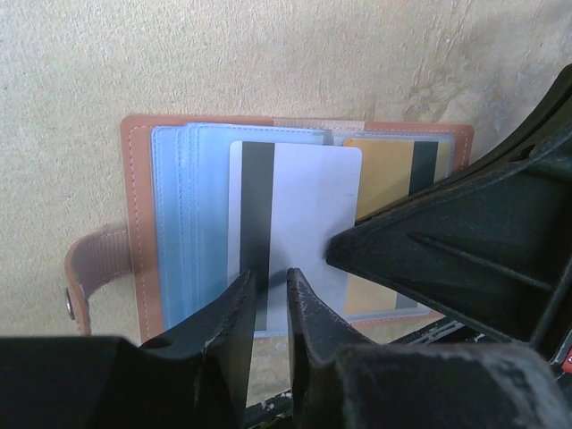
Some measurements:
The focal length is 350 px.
lateral move to align with the white card at (x=292, y=192) (cm) ... right: 0.9
end effector to the white card at (x=292, y=192) axial (cm) ... 2.6
